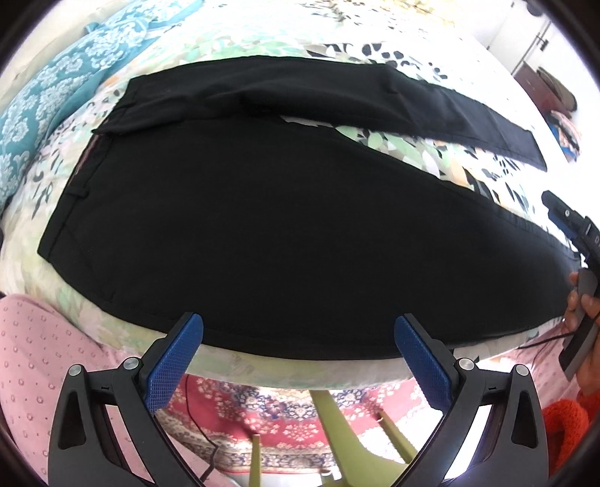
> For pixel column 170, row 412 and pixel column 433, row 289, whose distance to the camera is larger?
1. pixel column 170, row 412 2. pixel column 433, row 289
1
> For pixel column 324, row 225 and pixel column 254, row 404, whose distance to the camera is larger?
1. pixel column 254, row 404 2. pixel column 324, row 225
1
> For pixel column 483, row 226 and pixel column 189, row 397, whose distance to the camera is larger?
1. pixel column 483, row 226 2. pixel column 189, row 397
2
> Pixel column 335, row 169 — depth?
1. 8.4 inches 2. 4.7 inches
1
